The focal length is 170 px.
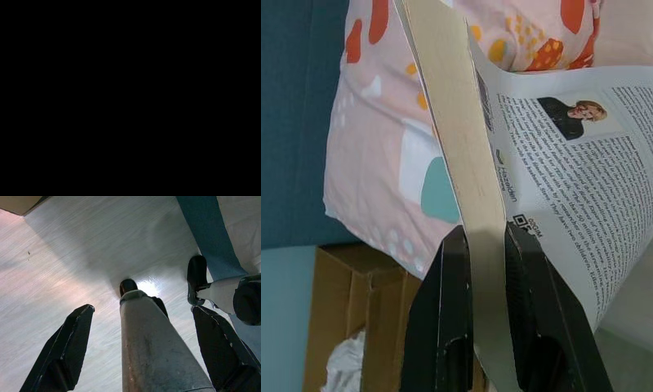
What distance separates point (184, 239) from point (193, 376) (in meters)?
0.562

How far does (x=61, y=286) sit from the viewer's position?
1.952 feet

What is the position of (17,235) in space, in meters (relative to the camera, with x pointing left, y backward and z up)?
(0.373, -0.546, 0.187)

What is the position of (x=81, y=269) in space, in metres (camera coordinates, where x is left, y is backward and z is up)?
(0.175, -0.585, 0.082)

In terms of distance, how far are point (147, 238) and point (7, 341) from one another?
635mm

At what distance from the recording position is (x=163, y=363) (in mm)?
125

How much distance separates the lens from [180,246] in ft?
1.982

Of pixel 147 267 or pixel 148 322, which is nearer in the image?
pixel 148 322

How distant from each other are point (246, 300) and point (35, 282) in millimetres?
611

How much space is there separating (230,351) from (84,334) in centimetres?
7.2

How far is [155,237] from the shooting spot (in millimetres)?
588

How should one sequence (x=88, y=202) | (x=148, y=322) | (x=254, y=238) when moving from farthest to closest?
(x=88, y=202)
(x=254, y=238)
(x=148, y=322)

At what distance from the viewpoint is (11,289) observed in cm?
58.2

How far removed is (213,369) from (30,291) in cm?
64.6

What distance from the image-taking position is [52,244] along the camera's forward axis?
1.841ft

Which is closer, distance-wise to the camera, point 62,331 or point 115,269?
point 62,331

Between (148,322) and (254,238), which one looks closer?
(148,322)

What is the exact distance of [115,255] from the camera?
592 mm

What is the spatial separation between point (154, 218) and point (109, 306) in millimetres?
347

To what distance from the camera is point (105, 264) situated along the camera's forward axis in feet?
1.948

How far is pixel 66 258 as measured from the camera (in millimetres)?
574

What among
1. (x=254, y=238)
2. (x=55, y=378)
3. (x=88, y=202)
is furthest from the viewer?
(x=88, y=202)

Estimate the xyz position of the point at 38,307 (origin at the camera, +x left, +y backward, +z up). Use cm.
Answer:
(33.3, -59.7, -5.4)
